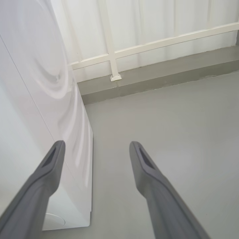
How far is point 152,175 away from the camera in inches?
3.16

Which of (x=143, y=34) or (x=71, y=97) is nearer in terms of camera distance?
(x=71, y=97)

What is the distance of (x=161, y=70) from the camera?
1.17m

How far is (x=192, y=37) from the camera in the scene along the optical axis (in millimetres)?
1136

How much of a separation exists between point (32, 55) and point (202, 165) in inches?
23.15

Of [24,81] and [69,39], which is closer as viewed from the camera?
[24,81]

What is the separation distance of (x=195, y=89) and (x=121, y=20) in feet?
1.96

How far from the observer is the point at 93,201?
1.710 feet

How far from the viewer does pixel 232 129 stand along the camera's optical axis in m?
0.69

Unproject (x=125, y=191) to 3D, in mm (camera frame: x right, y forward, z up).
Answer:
(21, 535, -240)

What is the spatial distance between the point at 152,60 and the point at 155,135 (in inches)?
27.72

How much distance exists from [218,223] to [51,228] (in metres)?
0.45

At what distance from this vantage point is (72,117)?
491 mm

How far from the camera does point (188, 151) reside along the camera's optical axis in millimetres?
637

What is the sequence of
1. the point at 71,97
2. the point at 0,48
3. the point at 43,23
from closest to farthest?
1. the point at 0,48
2. the point at 43,23
3. the point at 71,97

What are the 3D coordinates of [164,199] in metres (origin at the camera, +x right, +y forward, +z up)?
(0.019, 0.070, -0.034)

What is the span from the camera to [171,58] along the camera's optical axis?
1.27 m

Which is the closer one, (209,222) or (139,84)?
(209,222)

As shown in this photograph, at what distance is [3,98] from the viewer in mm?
199

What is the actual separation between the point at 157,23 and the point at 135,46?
181 mm

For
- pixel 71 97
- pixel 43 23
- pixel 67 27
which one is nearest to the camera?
pixel 43 23

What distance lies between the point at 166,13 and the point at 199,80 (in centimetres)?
44.9

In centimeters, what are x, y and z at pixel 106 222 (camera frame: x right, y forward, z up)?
(-3.8, 45.9, -30.4)
